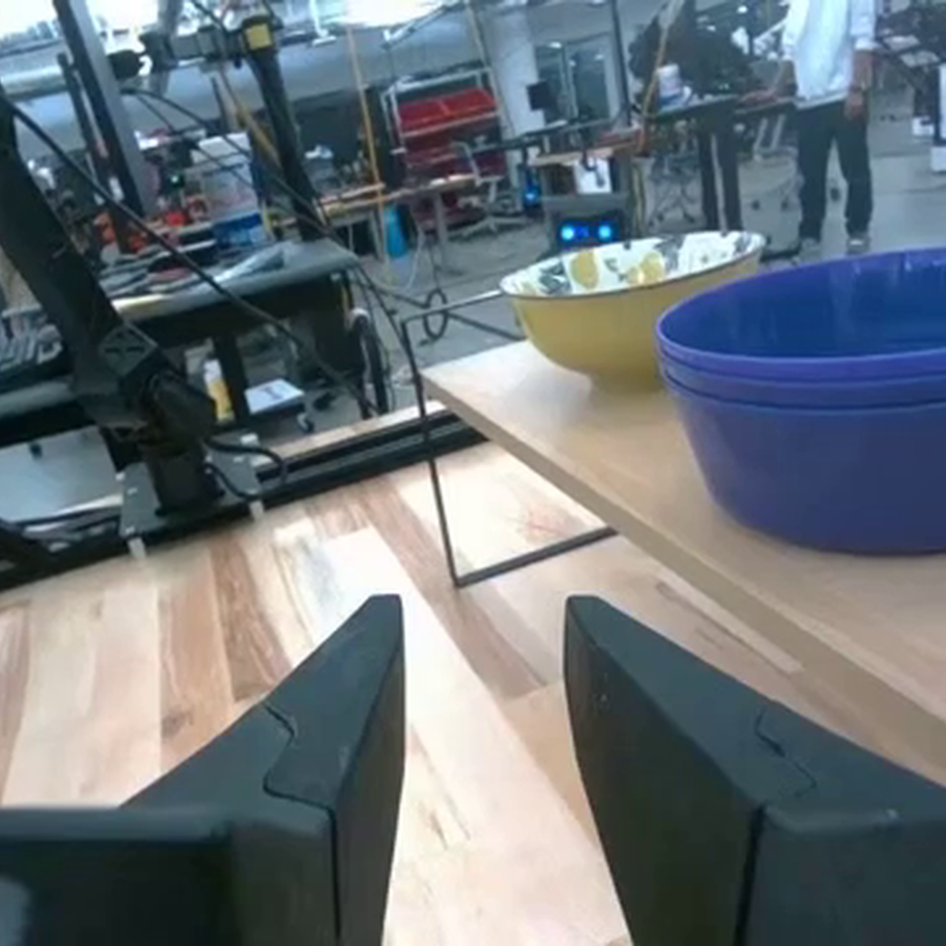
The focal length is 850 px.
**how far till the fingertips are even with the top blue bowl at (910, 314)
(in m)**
Approximately 0.183 m.

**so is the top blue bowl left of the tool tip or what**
no

